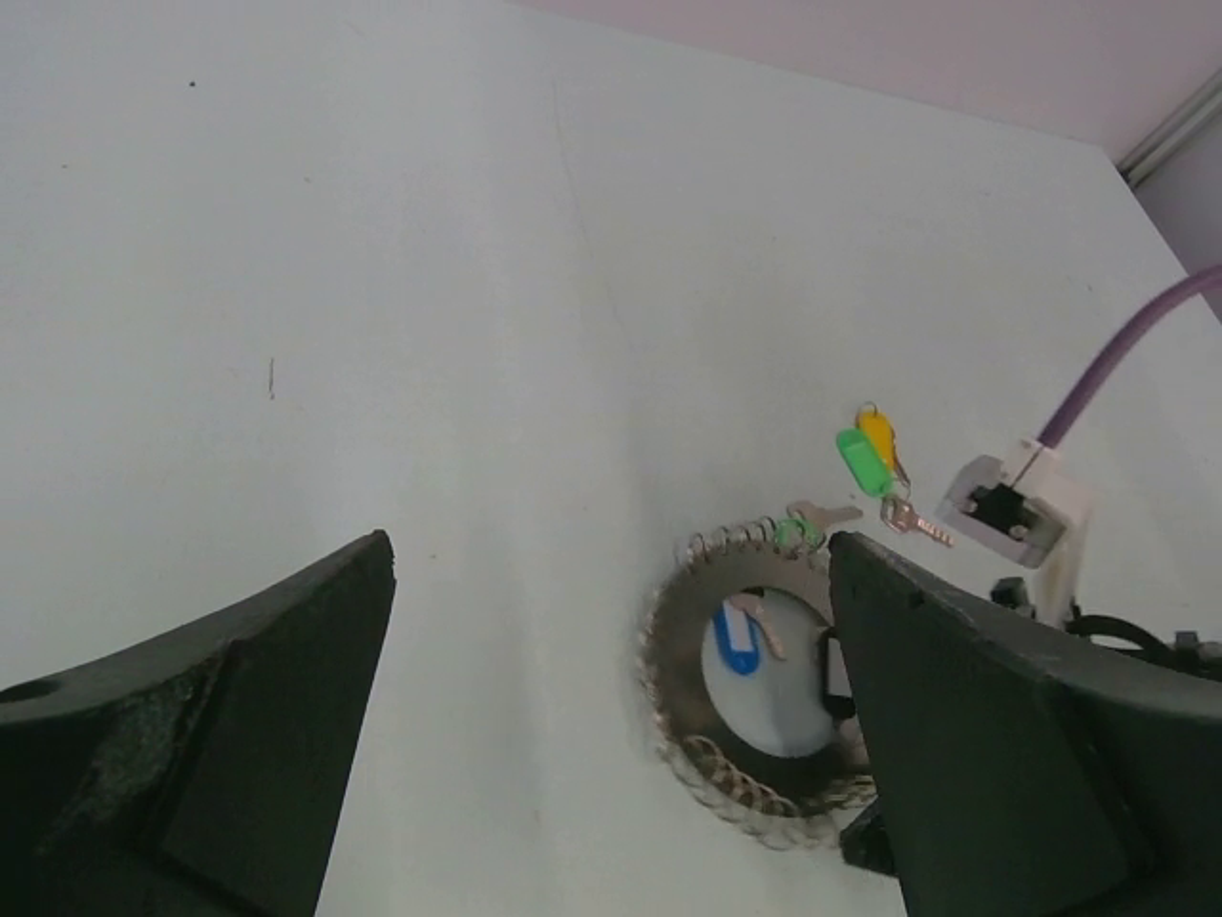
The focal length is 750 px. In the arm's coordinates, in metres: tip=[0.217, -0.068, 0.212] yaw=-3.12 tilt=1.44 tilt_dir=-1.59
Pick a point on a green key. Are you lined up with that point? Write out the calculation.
Green key: at (863, 459)
Spot straight below the gripper: (467, 746)
Gap right in the image ≈ 0.228 m
Gap up in the image ≈ 0.183 m
Image right, in the arm's axes = (cos(yaw), sin(yaw)) = (cos(-3.12), sin(-3.12)) = (-1.000, -0.022)
Image up, in the arm's axes = (-sin(yaw), cos(yaw)) = (0.022, -1.000)
Move = gap right · image right + gap up · image up = 0.228 · (-1.000, -0.022) + 0.183 · (0.022, -1.000) = (-0.224, -0.188) m
New position = tip + move = (0.217, -0.068) + (-0.224, -0.188) = (-0.007, -0.256) m
Distance to move = √((-0.224)² + (-0.188)²) = 0.292 m
Lined up (within 0.02 m)? 0.292 ≥ 0.02, so no
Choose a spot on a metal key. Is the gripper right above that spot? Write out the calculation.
Metal key: at (898, 514)
Spot straight below the gripper: (467, 746)
Gap right in the image ≈ 0.248 m
Gap up in the image ≈ 0.150 m
Image right, in the arm's axes = (cos(yaw), sin(yaw)) = (cos(-3.12), sin(-3.12)) = (-1.000, -0.022)
Image up, in the arm's axes = (-sin(yaw), cos(yaw)) = (0.022, -1.000)
Move = gap right · image right + gap up · image up = 0.248 · (-1.000, -0.022) + 0.150 · (0.022, -1.000) = (-0.245, -0.155) m
New position = tip + move = (0.217, -0.068) + (-0.245, -0.155) = (-0.028, -0.223) m
Distance to move = √((-0.245)² + (-0.155)²) = 0.290 m
Lined up (within 0.02 m)? 0.290 ≥ 0.02, so no
